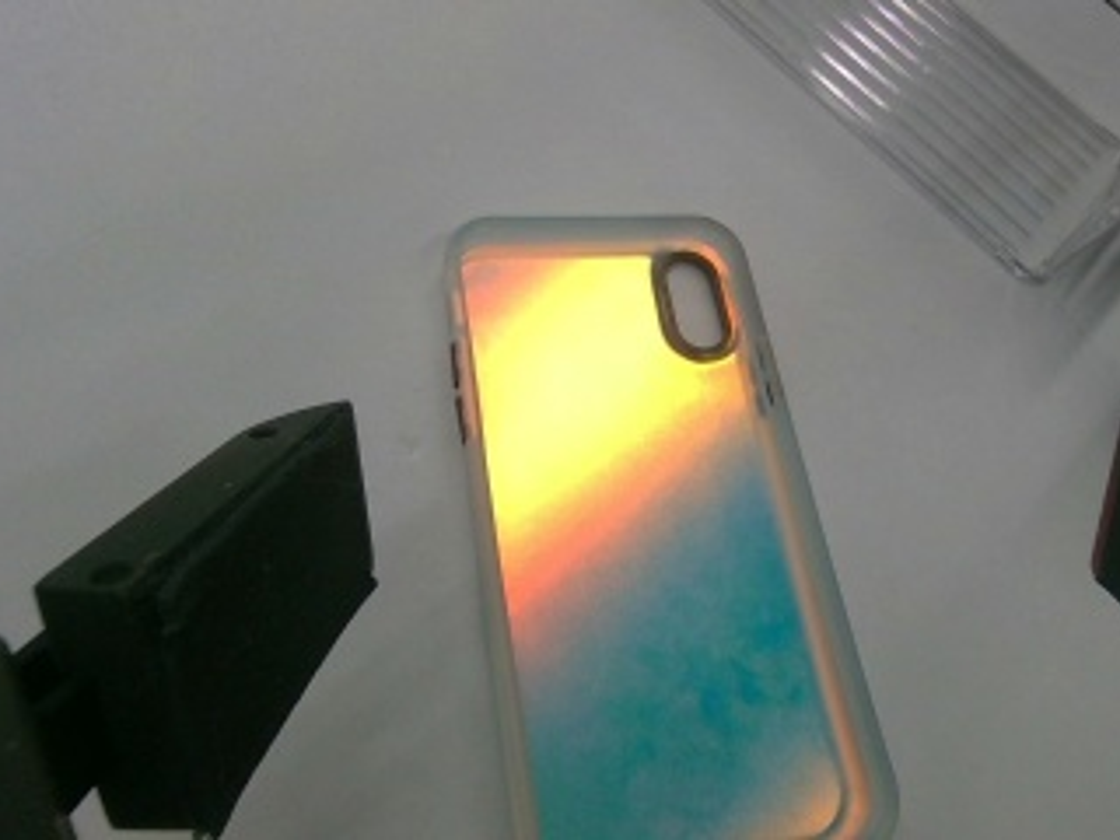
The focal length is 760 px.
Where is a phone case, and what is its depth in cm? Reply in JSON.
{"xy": [691, 726], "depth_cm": 15.2}
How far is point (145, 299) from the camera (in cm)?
15.8
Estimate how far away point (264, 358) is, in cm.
15.9
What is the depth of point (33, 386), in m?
0.145
